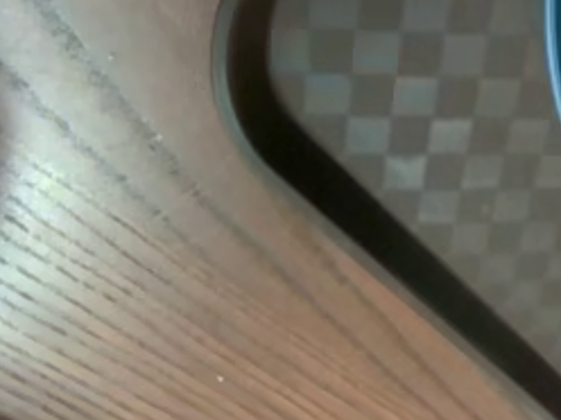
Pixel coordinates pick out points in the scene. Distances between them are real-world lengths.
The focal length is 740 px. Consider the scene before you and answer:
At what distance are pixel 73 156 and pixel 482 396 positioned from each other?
6.86 inches

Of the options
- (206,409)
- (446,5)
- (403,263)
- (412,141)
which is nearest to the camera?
(446,5)

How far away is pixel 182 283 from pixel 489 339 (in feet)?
0.364

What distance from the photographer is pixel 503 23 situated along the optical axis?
0.197 metres

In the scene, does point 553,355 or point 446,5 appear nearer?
point 446,5

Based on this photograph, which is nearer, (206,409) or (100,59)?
(100,59)

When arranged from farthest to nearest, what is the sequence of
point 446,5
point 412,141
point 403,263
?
point 403,263 → point 412,141 → point 446,5

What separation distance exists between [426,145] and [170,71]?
0.247ft

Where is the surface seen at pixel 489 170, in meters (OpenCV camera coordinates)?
(0.065, -0.012, 0.223)

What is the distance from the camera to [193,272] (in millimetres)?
234

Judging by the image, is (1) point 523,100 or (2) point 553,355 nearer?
(1) point 523,100

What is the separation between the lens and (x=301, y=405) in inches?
10.67

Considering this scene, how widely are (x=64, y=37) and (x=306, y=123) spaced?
6.5cm

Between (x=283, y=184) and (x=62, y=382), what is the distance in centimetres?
10.6

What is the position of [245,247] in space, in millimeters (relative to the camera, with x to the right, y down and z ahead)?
(-10, 12, 230)

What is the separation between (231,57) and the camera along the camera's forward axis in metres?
0.193

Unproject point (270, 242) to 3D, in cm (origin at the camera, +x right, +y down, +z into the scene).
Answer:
(-0.2, 1.0, 23.0)

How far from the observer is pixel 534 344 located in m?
0.265

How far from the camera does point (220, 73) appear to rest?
19.2cm

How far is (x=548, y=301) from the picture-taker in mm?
255

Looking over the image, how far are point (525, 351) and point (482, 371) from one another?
0.018 metres

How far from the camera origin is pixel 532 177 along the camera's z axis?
225 millimetres

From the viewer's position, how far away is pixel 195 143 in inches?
8.27
